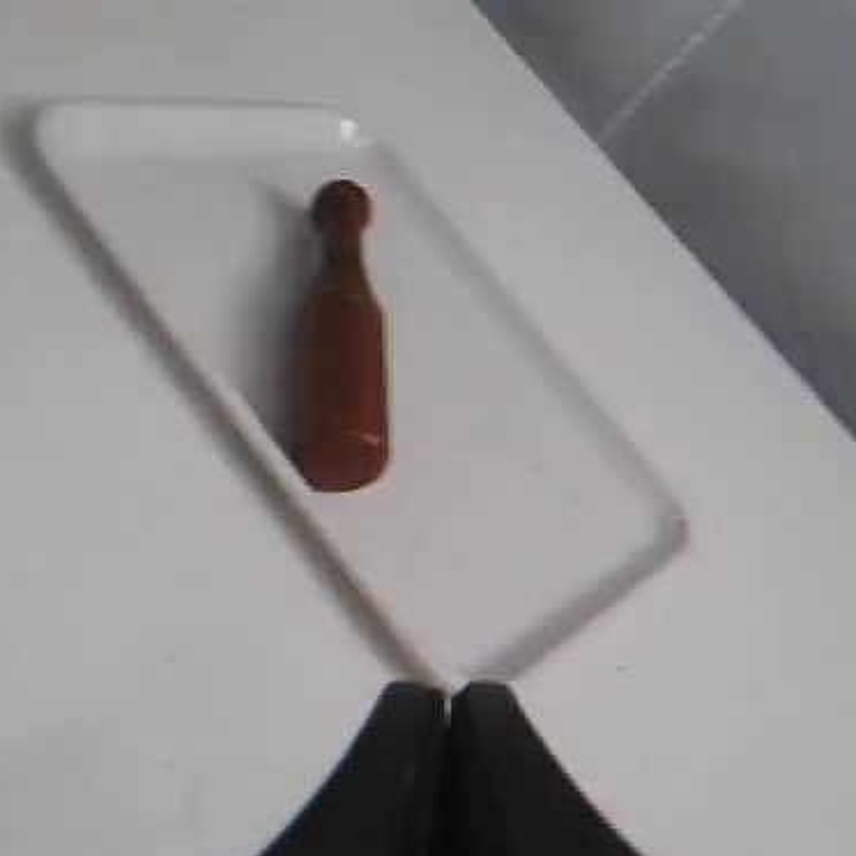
Work out whether the tray or the pestle is the more distant one.
(A) the tray
(B) the pestle
(A) the tray
Calculate the distance from the tray located at (571, 553) to the pestle located at (339, 367).
(A) 1.5 cm
(B) 6.1 cm
(C) 12.4 cm
(D) 3.0 cm
(C) 12.4 cm
How wide must the gripper open to fit around the pestle?
(A) 5.8 cm
(B) 3.1 cm
(B) 3.1 cm
